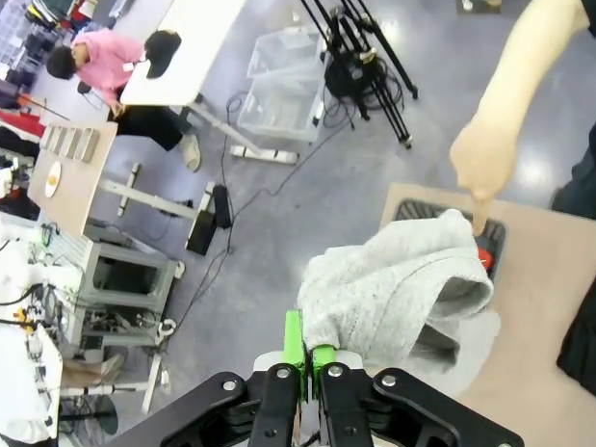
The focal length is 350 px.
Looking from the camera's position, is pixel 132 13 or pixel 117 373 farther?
pixel 132 13

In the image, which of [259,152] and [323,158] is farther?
[259,152]

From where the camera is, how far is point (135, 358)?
230.9cm

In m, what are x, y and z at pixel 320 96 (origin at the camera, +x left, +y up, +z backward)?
(-0.122, 0.702, -1.843)

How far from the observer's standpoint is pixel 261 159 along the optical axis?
2.12m

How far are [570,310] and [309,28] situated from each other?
2.15m

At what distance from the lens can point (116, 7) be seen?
12.242 ft

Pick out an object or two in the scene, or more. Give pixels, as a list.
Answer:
- bunched grey fabric (397, 287)

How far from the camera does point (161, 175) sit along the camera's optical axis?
2600mm

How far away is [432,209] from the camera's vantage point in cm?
63.5

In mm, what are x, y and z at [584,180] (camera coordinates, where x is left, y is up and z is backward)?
(-792, 118, -721)

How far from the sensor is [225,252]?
2099 millimetres

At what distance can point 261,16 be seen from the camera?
2506 mm

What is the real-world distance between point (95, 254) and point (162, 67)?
3.331ft

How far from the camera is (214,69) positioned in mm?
2608

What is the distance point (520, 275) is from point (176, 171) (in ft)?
7.85

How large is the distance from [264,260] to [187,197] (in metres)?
0.83

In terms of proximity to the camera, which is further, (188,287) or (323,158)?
(188,287)
